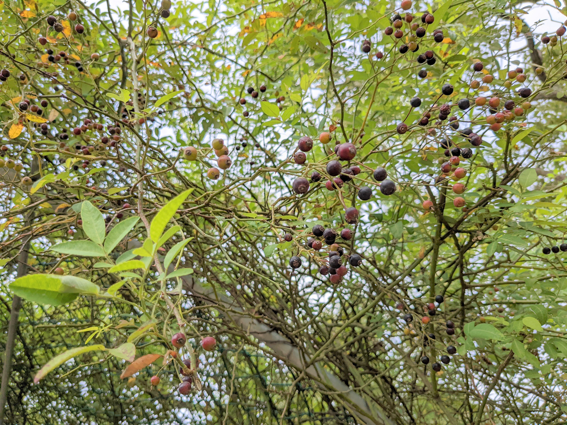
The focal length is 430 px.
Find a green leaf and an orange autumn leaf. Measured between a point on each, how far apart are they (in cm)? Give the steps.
Green leaf: pixel (51, 288), depth ≈ 22.5 cm
Orange autumn leaf: pixel (139, 364), depth ≈ 23.0 cm
Difference across the image ≈ 6.0 cm
Depth difference = 23.0 - 22.5 = 0.5 cm
Straight-line distance = √(difference across the image² + depth difference²) = √(6.0² + 0.5²) = 6.0 cm
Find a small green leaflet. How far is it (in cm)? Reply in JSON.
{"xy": [64, 359], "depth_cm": 20.3}
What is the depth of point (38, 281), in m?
0.221
